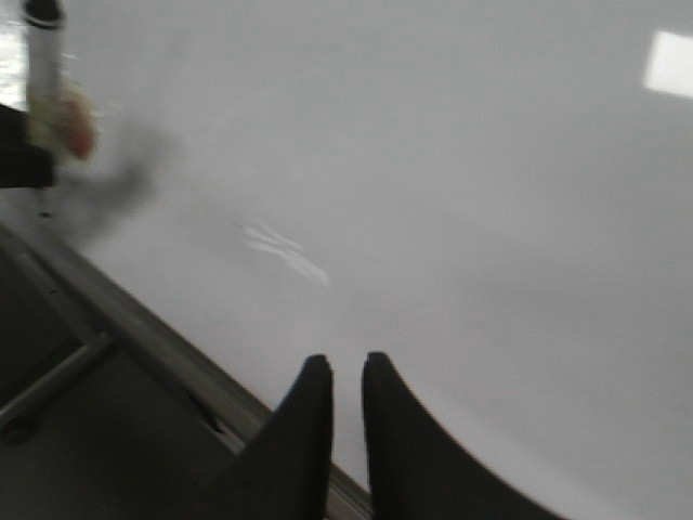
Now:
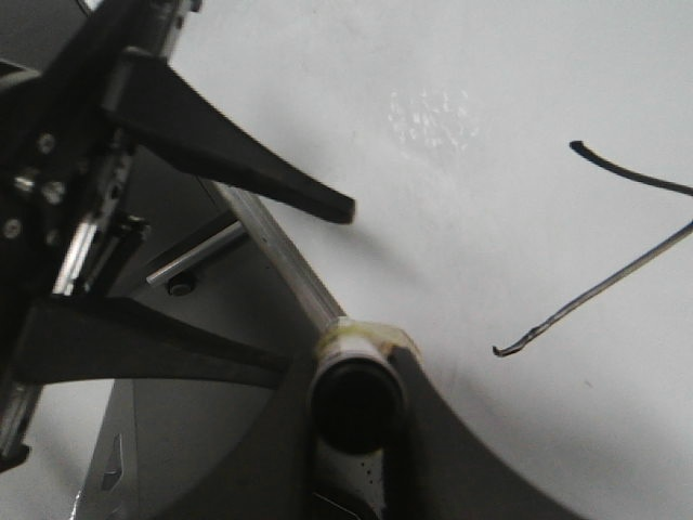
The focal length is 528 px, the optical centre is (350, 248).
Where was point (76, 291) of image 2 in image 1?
moved
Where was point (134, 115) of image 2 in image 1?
out of view
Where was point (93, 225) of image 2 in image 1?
out of view
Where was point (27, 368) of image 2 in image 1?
moved
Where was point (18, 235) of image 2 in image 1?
out of view
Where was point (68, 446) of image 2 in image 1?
out of view
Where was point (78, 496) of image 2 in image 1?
out of view
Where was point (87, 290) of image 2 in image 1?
moved
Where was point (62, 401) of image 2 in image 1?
out of view
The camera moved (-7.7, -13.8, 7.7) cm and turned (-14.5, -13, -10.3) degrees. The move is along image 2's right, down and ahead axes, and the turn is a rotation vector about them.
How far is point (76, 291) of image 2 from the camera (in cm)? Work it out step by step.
Same point in image 1: it moved, so can't triangulate
Depth ≈ 16.5 cm
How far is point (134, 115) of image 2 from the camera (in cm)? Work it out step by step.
Same point in image 1: out of view, so can't triangulate
Depth ≈ 16.3 cm
